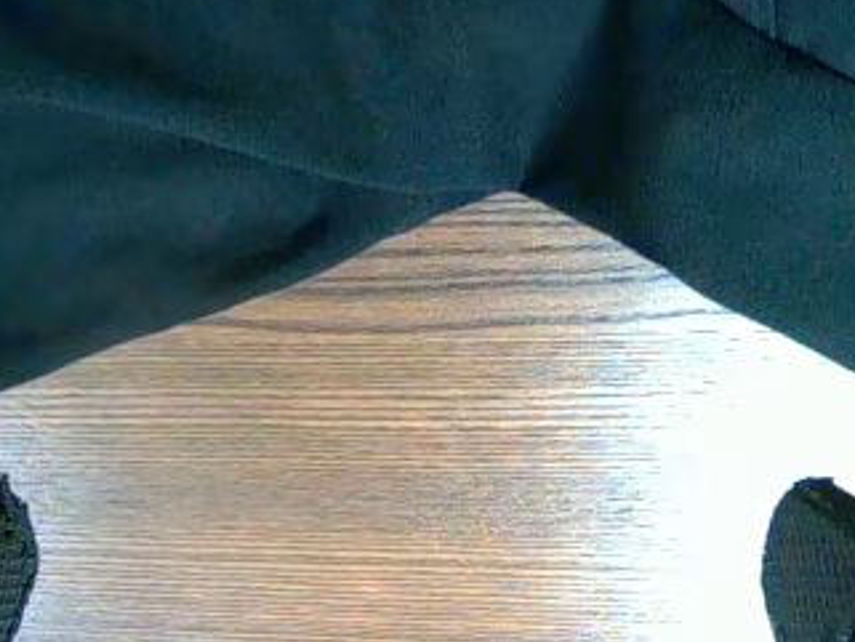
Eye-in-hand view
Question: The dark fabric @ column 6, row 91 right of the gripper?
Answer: nope

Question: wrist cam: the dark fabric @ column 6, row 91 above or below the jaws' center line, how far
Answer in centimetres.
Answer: up 1.4 cm

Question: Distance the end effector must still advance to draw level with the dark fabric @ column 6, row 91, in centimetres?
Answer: 11.3 cm

